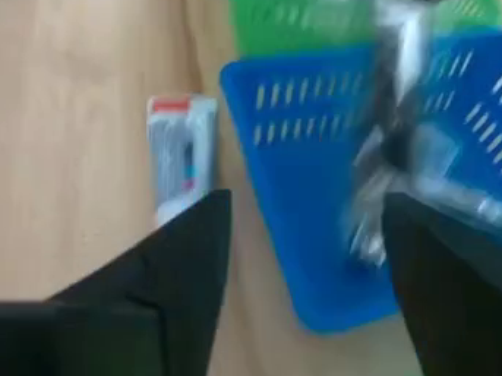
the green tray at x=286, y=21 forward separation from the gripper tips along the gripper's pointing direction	16.4 cm
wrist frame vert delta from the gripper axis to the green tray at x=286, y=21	2.0 cm up
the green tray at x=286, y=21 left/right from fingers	0.3 cm left
